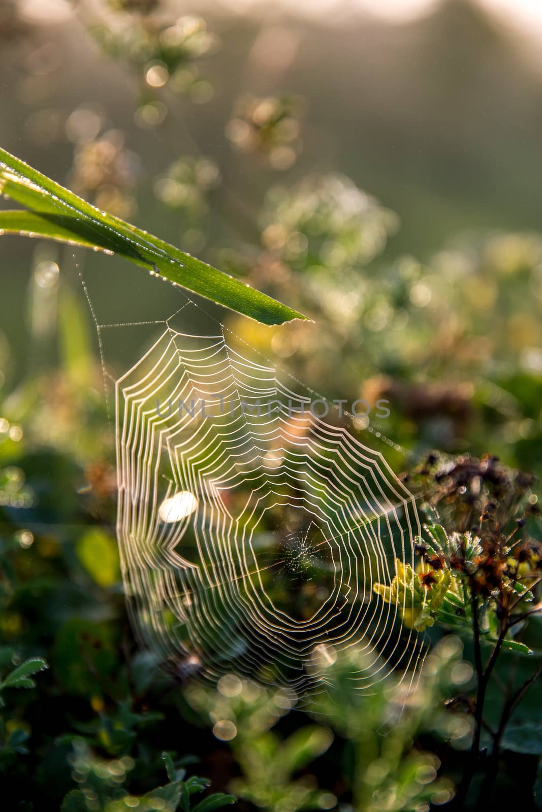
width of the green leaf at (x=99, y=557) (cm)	2
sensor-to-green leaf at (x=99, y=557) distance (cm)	50
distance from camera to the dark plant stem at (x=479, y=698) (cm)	36
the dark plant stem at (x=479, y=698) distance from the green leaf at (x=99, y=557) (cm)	21
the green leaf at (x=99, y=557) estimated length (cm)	3
